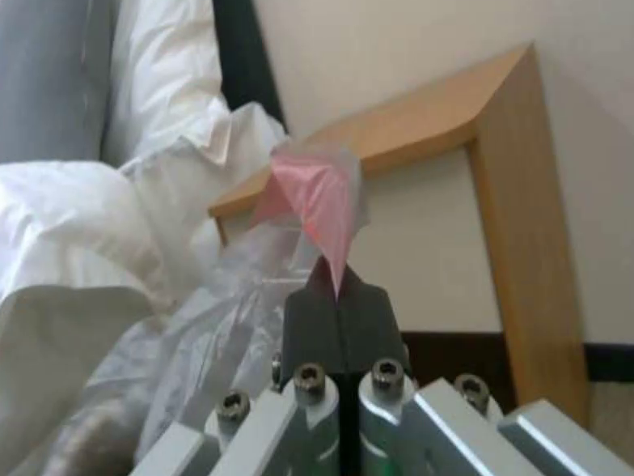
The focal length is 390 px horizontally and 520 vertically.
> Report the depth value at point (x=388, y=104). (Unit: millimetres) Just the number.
686
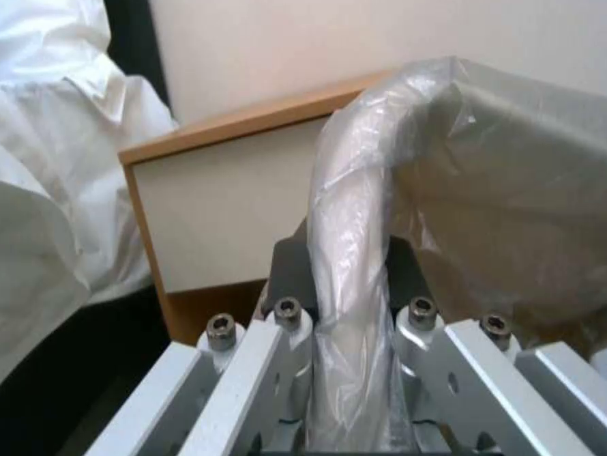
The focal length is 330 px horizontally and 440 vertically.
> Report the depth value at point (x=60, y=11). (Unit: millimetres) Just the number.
542
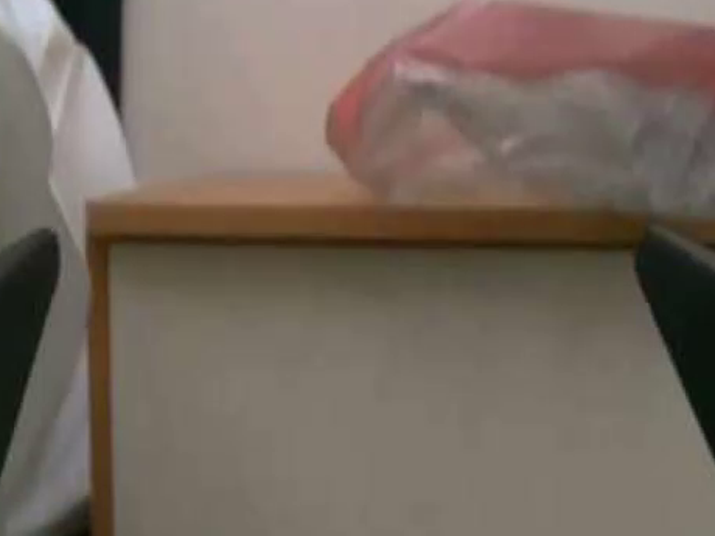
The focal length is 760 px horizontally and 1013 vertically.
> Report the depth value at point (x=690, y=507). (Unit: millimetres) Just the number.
403
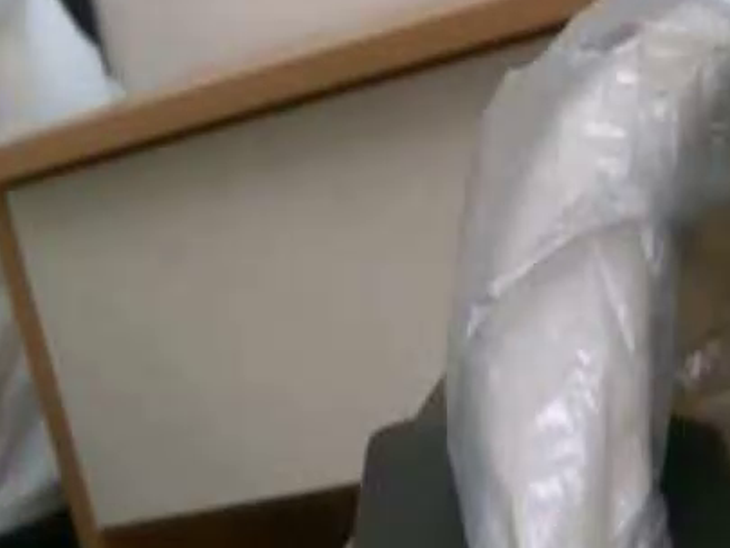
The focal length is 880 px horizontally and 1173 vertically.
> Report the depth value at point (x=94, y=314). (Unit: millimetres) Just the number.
473
